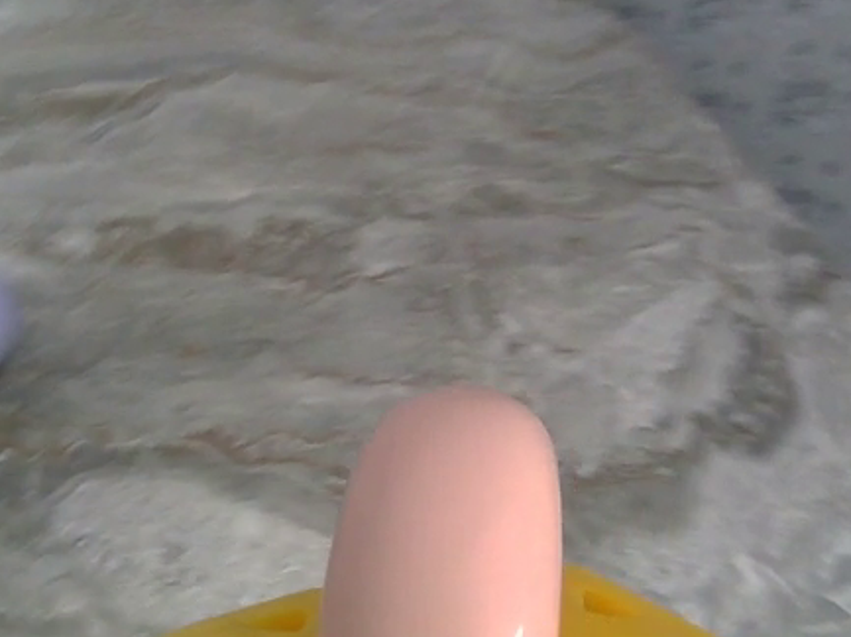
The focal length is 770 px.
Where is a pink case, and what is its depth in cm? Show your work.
Position in the image: (441, 551)
Opposite edges: (326, 585), (558, 608)
Size in pixels = √((558 − 326)² + (608 − 585)²) = 233 px
Actual size ≈ 2.0 cm
Distance = focal length × actual size / size in pixels = 770 × 2.0 / 233 = 6.6 cm
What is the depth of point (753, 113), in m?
0.64
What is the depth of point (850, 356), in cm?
50.8
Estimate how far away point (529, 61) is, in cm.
55.3
